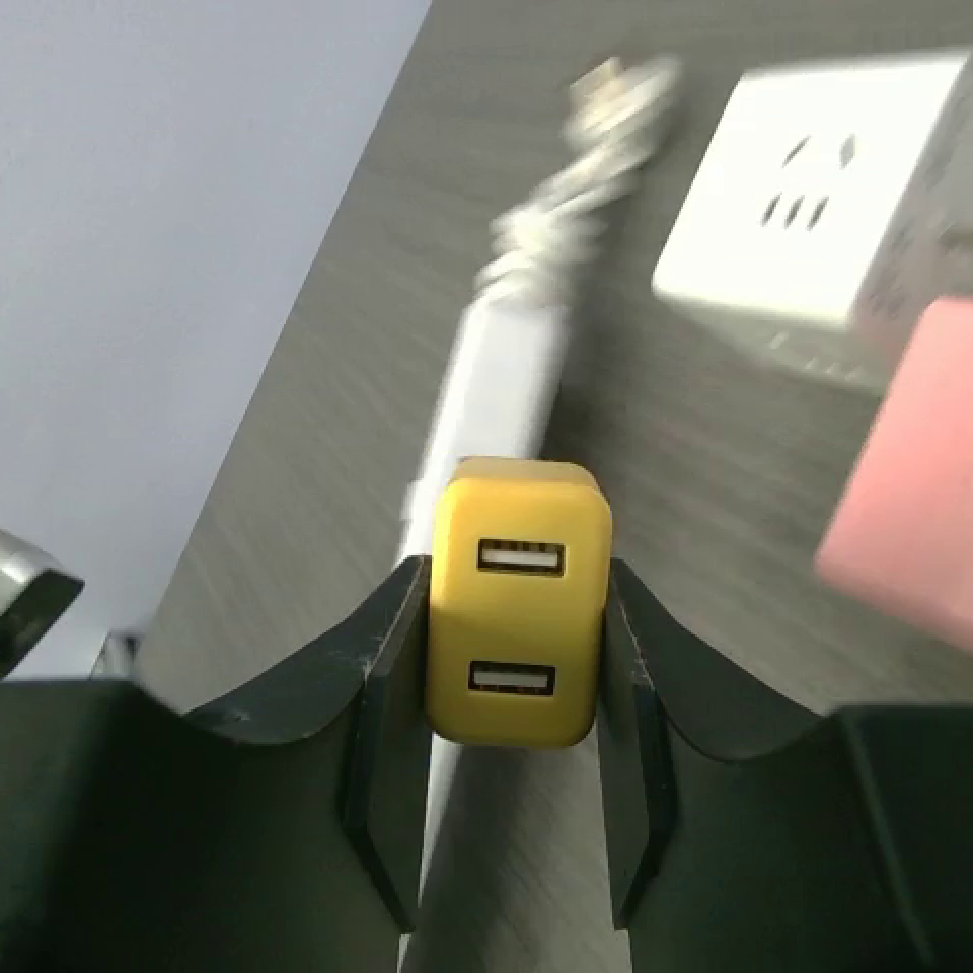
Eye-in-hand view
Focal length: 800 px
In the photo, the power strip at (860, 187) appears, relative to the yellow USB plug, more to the right.
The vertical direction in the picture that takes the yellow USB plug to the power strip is up.
